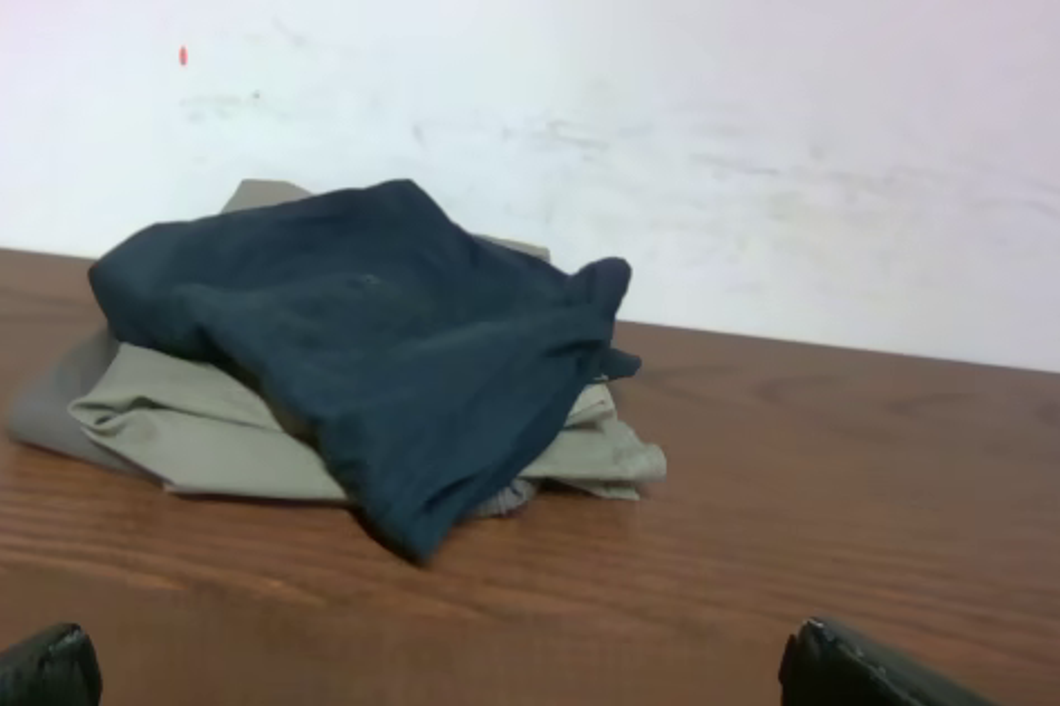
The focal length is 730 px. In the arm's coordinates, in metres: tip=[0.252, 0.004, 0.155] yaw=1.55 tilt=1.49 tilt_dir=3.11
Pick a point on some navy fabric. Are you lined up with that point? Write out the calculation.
Navy fabric: pixel (410, 334)
Spot straight below the gripper: below the image
Gap right in the image ≈ -0.005 m
Gap up in the image ≈ 0.297 m
Image right, in the arm's axes = (cos(yaw), sin(yaw)) = (cos(1.55), sin(1.55)) = (0.021, 1.000)
Image up, in the arm's axes = (-sin(yaw), cos(yaw)) = (-1.000, 0.021)
Move = gap right × image right + gap up × image up = -0.005 × (0.021, 1.000) + 0.297 × (-1.000, 0.021) = (-0.297, 0.001) m
Target = tip + move = (0.252, 0.004) + (-0.297, 0.001) = (-0.045, 0.005) m
Length of the move = √((-0.297)² + 0.001²) = 0.297 m
Lined up (within 0.02 m)? 0.297 ≥ 0.02, so no
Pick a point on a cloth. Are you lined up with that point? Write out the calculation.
Cloth: pixel (173, 414)
Spot straight below the gripper: below the image
Gap right in the image ≈ -0.117 m
Gap up in the image ≈ 0.242 m
Image right, in the arm's axes = (cos(yaw), sin(yaw)) = (cos(1.55), sin(1.55)) = (0.021, 1.000)
Image up, in the arm's axes = (-sin(yaw), cos(yaw)) = (-1.000, 0.021)
Move = gap right × image right + gap up × image up = -0.117 × (0.021, 1.000) + 0.242 × (-1.000, 0.021) = (-0.244, -0.112) m
Target = tip + move = (0.252, 0.004) + (-0.244, -0.112) = (0.008, -0.108) m
Length of the move = √((-0.244)² + (-0.112)²) = 0.268 m
Lined up (within 0.02 m)? 0.268 ≥ 0.02, so no
